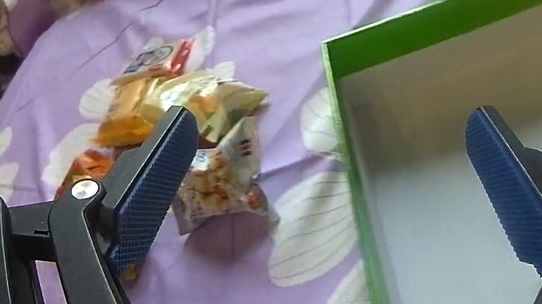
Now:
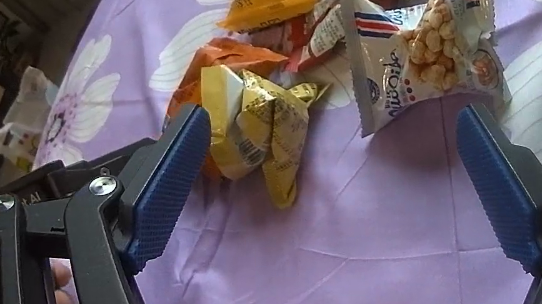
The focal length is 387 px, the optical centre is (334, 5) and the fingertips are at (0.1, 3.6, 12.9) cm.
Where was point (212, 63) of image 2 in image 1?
[82, 172]
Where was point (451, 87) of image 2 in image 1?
[228, 209]
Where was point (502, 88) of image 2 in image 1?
[269, 212]
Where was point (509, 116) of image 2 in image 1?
[276, 230]
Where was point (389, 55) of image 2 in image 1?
[190, 183]
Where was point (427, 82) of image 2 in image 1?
[210, 204]
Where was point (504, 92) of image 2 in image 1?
[270, 215]
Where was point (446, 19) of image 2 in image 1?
[222, 164]
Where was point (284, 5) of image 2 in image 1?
[135, 133]
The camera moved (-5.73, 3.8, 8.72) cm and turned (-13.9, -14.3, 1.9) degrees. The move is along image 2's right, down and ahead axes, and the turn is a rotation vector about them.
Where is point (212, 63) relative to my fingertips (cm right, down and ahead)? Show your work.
In image 1: (82, 172)
Lens distortion: too large to triangulate
Estimated depth ~ 23.8 cm
Right of the camera ~ -7.8 cm
Down from the camera ~ 3.7 cm
Offset = (right, down, depth) - fingertips = (-7.8, 3.7, 23.8) - (0.1, 3.6, 12.9) = (-7.9, 0.1, 10.9) cm
If I closed now, would that point be between the fingertips? no
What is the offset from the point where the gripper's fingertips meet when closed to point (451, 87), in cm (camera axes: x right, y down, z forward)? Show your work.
In image 1: (228, 209)
Lens distortion: too large to triangulate
Estimated depth ~ 16.1 cm
Right of the camera ~ 5.1 cm
Down from the camera ~ 3.6 cm
Offset = (right, down, depth) - fingertips = (5.1, 3.6, 16.1) - (0.1, 3.6, 12.9) = (5.0, 0.0, 3.2) cm
If I closed now, would that point be between the fingertips? no
